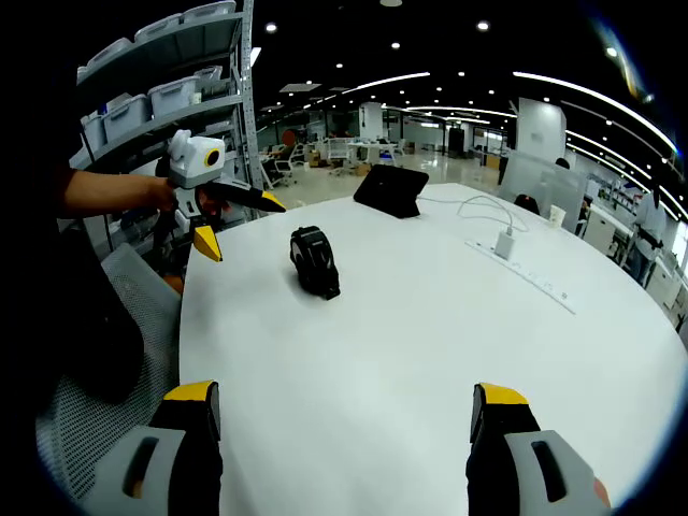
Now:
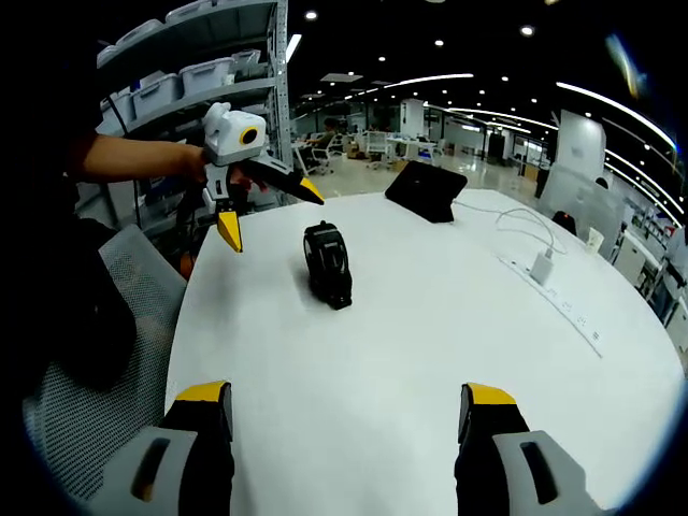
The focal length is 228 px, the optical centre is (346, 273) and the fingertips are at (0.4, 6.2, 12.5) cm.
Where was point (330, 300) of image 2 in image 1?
[322, 291]
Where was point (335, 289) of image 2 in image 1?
[325, 283]
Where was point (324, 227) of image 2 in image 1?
[308, 229]
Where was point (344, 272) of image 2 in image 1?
[330, 267]
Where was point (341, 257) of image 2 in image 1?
[327, 253]
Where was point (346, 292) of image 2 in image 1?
[335, 284]
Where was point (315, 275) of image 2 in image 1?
[305, 273]
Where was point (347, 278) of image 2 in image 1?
[334, 272]
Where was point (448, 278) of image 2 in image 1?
[421, 264]
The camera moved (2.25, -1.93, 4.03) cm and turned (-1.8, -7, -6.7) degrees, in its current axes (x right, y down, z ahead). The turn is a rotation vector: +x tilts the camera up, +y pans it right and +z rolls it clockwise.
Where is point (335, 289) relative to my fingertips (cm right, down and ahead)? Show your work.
In image 1: (325, 283)
Lens distortion: small
Corrected for the turn = (325, 283) rotated by (1.8, 7, 6.7) degrees = (352, 275)
Parallax in x = 352 − 335 = 17 px
Pixels from centre = 352 − 346 = 6 px
Depth = (focal length × move right − pixels from centre × move ahead) ÷ parallax = (228 × 2.25 − 6 × 4.03) ÷ 17 = (513 − 24.18) ÷ 17 = 488.82 ÷ 17 = 28.8 cm
Right of the camera = (x − centre x) × depth ÷ focal length = (335 − 346) × 28.8 ÷ 228 = -1.4 cm
Down from the camera = (y − centre y) × depth ÷ focal length = (289 − 273) × 28.8 ÷ 228 = 2.0 cm
Offset = (right, down, depth) − fingertips = (-1.4, 2.0, 28.8) − (0.4, 6.2, 12.5) = (-1.8, -4.2, 16.3) cm
Would closing now pinch that exact spot? no
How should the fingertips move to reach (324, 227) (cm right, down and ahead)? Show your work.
In image 1: (308, 229)
Lens distortion: small
Corrected for the turn = (308, 229) rotated by (1.8, 7, 6.7) degrees = (342, 220)
Parallax in x = 342 − 324 = 18 px
Pixels from centre = 342 − 346 = -4 px
Depth = (focal length × move right − pixels from centre × move ahead) ÷ parallax = (228 × 2.25 − (-4) × 4.03) ÷ 18 = (513 − (-16.12)) ÷ 18 = 529.12 ÷ 18 = 29.4 cm
Right of the camera ≈ -3.0 cm
Down from the camera ≈ -6.0 cm
Offset = (right, down, depth) − fingertips = (-3.0, -6.0, 29.4) − (0.4, 6.2, 12.5) = (-3.4, -12.2, 16.9) cm
Would closing now pinch that exact spot? no
